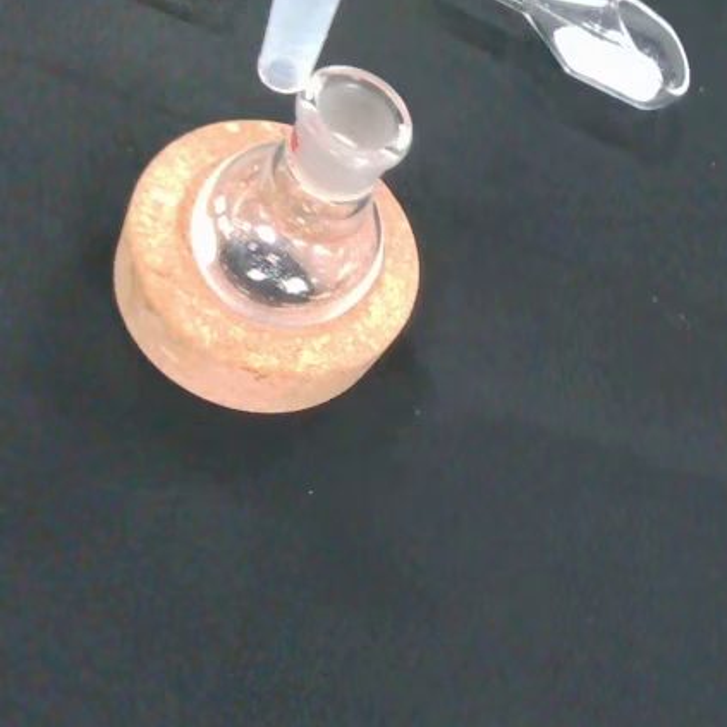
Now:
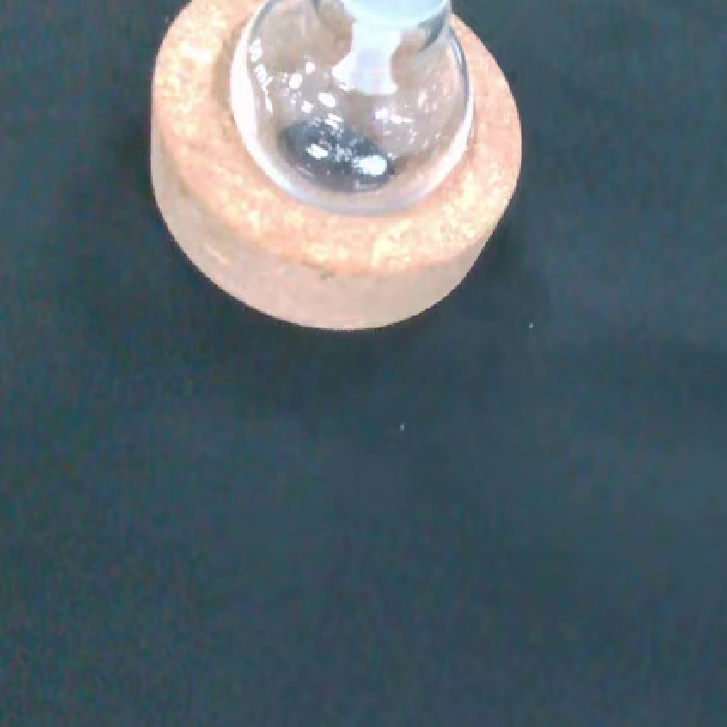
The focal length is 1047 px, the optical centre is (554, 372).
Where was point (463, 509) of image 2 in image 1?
[355, 560]
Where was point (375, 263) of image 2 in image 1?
[300, 369]
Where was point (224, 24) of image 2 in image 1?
[187, 174]
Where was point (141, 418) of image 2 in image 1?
[101, 482]
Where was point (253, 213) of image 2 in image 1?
[205, 328]
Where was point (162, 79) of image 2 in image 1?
[136, 218]
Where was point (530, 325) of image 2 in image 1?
[416, 411]
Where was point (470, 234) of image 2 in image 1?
[374, 347]
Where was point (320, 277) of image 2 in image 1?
[255, 378]
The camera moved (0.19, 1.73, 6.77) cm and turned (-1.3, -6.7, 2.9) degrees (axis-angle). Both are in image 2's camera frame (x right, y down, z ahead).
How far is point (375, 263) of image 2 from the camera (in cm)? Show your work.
Same point in image 1: (300, 369)
Lens distortion: small
Without the rotation = (300, 369) rotated by (1.3, 6.7, -2.9) degrees = (426, 355)
Shift in y = 355 - 263 = 92 px
Pixels from centre = 355 - 372 = -17 px
Depth = (focal length · move down - pixels from centre · move ahead) / shift = (1047 · 1.73 - (-17) · 6.77) / 92 = (1811.31 - (-115.09)) / 92 = 1926.4 / 92 = 20.9 cm
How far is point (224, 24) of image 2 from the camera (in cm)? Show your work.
Same point in image 1: (187, 174)
Lens distortion: small
Without the rotation = (187, 174) rotated by (1.3, 6.7, -2.9) degrees = (309, 172)
Shift in y = 172 - 24 = 148 px
Pixels from centre = 172 - 372 = -200 px
Depth = (focal length · move down - pixels from centre · move ahead) / shift = (1047 · 1.73 - (-200) · 6.77) / 148 = (1811.31 - (-1354)) / 148 = 3165.31 / 148 = 21.4 cm
